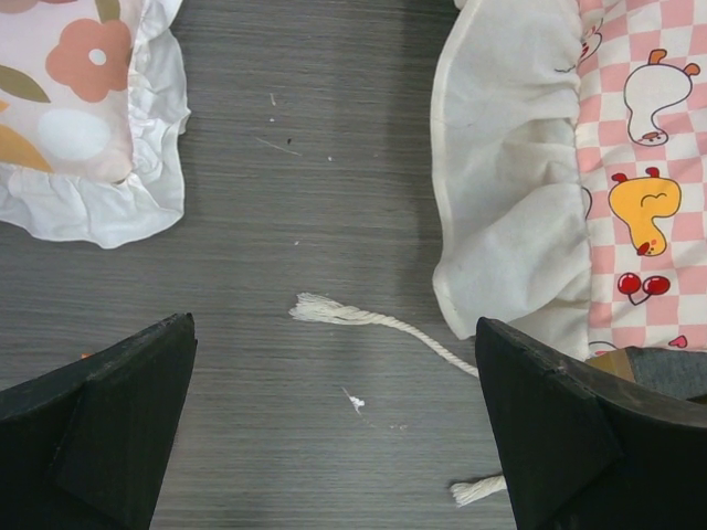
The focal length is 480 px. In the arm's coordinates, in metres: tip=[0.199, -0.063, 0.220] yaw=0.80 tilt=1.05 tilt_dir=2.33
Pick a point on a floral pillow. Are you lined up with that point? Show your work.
Floral pillow: pixel (9, 107)
Going straight down, the gripper lands at: (317, 342)
Error right in the image ≈ -0.194 m
Error up in the image ≈ 0.139 m
Image right, in the arm's axes = (cos(yaw), sin(yaw)) = (cos(0.80), sin(0.80)) = (0.697, 0.717)
Image up, in the arm's axes = (-sin(yaw), cos(yaw)) = (-0.717, 0.697)
Move = error right · image right + error up · image up = -0.194 · (0.697, 0.717) + 0.139 · (-0.717, 0.697) = (-0.235, -0.042) m
New position = tip + move = (0.199, -0.063) + (-0.235, -0.042) = (-0.036, -0.105) m
Distance to move = √((-0.235)² + (-0.042)²) = 0.239 m
Lined up (within 0.02 m)? 0.239 ≥ 0.02, so no
